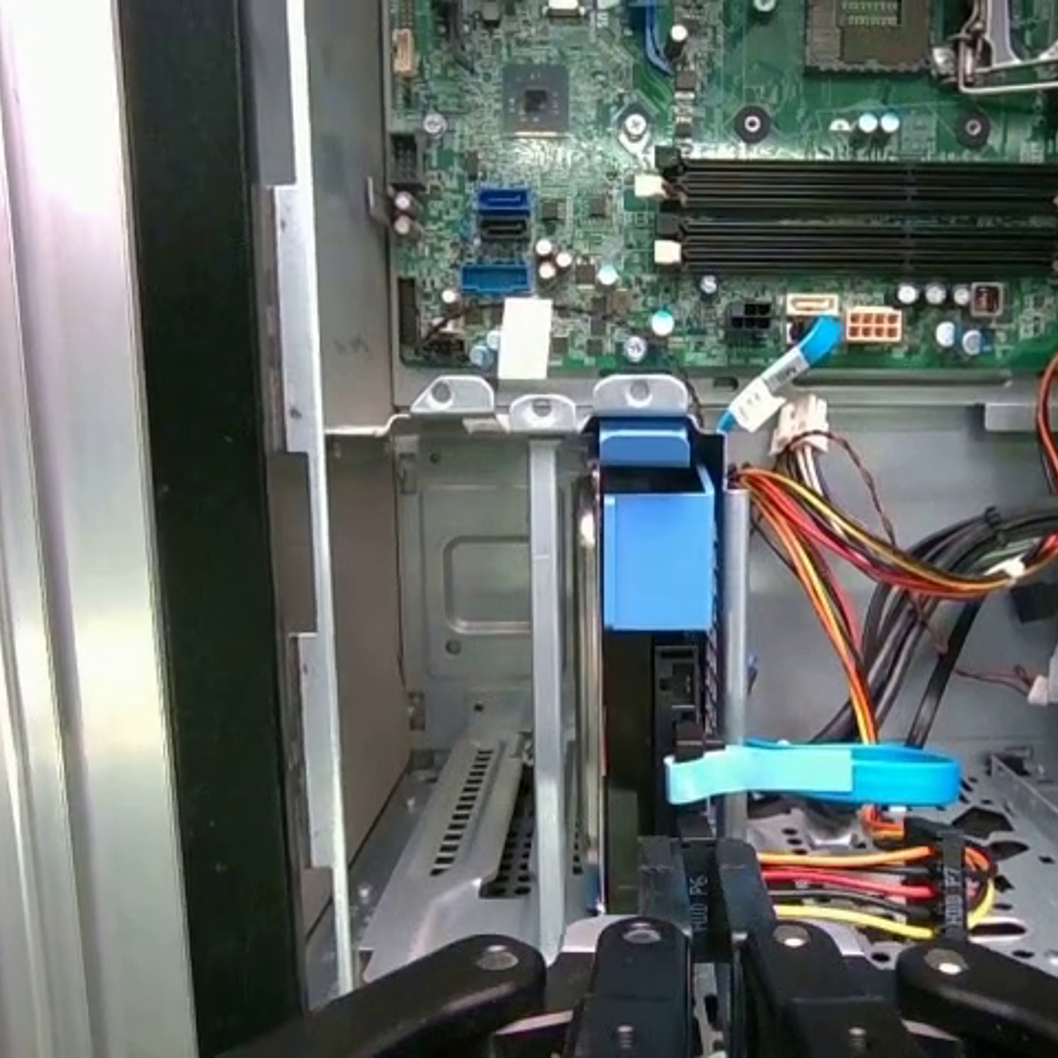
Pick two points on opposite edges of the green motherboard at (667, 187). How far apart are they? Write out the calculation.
Real size ≈ 21.0 cm
Opposite edges: (391, 187), (1026, 187)
Size in the image = 1026 - 391 = 635 px
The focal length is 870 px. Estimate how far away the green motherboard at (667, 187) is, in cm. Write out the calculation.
Depth = focal length · real size / size in the image = 870 · 21.0 / 635 = 28.8 cm
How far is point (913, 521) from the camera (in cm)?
32.0
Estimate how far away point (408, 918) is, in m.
0.20
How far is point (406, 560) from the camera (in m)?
0.32
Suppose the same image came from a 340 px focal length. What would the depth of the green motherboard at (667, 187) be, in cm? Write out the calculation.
Depth = focal length · real size / size in the image = 340 · 21.0 / 635 = 11.2 cm
